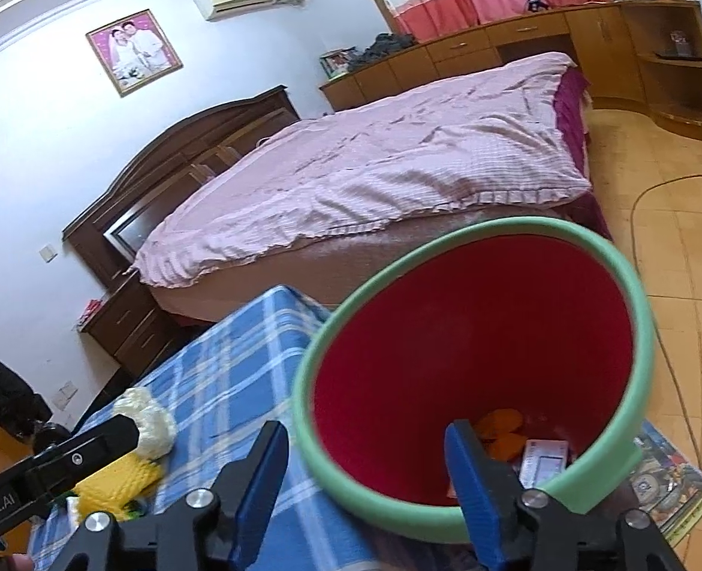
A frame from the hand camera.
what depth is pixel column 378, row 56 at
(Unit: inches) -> roughly 107.3 in
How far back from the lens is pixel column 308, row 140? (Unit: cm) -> roughly 209.3 cm
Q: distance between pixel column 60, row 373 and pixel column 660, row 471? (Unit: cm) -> roughly 247.0 cm
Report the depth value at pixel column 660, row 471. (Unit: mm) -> roughly 246 mm
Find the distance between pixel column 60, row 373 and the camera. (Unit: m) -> roughly 1.618 m
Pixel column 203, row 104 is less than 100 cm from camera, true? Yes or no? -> no
